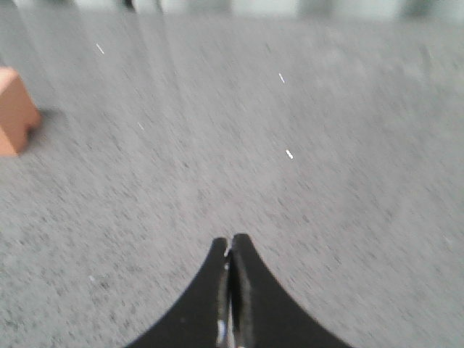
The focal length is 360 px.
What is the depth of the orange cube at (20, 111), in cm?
37.0
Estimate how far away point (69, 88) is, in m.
0.450
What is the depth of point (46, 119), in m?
0.403
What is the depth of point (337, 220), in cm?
30.3
